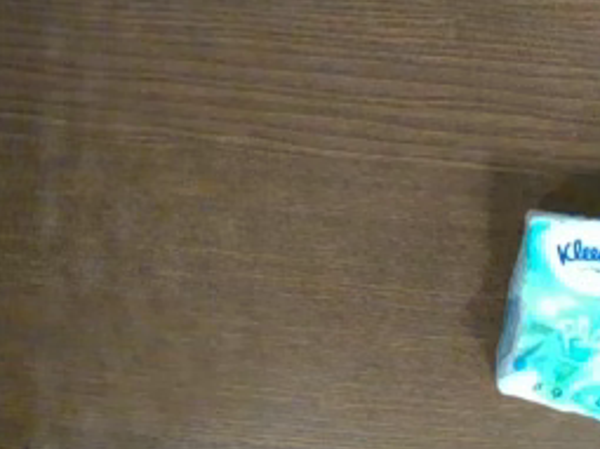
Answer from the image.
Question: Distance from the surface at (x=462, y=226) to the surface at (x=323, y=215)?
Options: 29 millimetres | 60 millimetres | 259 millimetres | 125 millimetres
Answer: 60 millimetres

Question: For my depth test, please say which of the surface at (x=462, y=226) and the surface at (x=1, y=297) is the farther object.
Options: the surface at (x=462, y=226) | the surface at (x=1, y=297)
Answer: the surface at (x=1, y=297)

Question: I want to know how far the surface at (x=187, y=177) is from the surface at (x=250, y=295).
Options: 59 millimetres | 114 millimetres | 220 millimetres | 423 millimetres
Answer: 59 millimetres

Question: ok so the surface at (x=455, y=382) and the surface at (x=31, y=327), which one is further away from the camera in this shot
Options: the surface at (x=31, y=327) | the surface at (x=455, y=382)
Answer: the surface at (x=31, y=327)

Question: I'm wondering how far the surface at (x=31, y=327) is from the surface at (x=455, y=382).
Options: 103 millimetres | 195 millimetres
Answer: 195 millimetres

